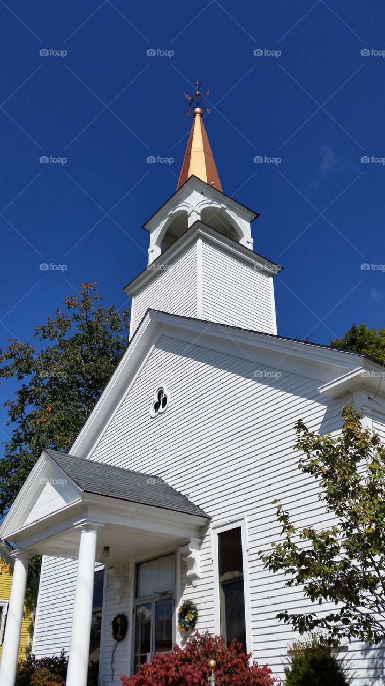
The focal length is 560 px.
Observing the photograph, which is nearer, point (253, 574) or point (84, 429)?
point (253, 574)

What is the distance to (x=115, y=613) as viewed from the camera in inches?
483

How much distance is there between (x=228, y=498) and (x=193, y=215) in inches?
397

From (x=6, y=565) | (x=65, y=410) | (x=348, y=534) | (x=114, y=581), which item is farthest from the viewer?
(x=65, y=410)

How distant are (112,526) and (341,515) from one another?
15.8 feet

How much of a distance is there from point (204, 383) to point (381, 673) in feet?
21.7

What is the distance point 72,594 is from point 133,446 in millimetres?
3888

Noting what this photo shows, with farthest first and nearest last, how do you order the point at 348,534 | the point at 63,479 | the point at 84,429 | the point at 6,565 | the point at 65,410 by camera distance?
the point at 65,410
the point at 6,565
the point at 84,429
the point at 63,479
the point at 348,534

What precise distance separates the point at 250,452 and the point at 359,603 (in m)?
4.44

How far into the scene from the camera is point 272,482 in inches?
393

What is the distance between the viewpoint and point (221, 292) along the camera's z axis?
16.2 meters

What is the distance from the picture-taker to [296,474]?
9.55 m

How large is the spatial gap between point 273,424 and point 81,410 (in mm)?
19407

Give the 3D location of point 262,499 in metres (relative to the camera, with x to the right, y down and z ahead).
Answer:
(1.24, 2.79, 10.06)

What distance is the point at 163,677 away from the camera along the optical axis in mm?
8391

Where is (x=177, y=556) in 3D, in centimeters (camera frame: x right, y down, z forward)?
(-30, 422, 1120)

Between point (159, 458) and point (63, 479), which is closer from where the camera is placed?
point (63, 479)

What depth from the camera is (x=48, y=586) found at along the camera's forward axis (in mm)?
15422

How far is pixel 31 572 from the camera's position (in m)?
26.7

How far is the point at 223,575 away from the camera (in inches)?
404

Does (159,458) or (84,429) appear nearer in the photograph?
(159,458)

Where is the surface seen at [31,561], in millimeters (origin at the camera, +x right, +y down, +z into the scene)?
(-7322, 9913, 25625)

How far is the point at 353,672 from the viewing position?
776cm
